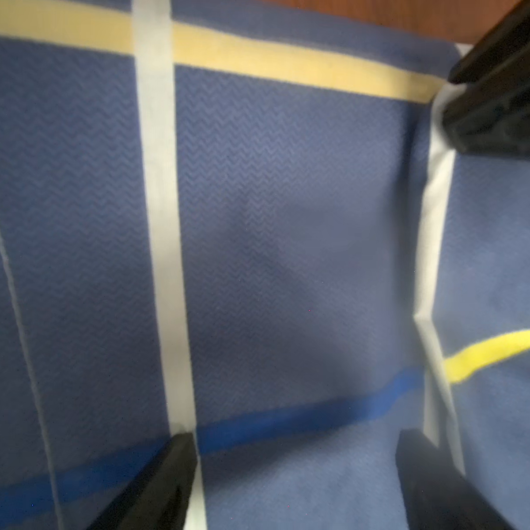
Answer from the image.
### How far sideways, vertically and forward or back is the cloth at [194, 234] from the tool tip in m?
Left by 0.032 m, up by 0.056 m and forward by 0.022 m

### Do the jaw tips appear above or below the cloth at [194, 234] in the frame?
Below

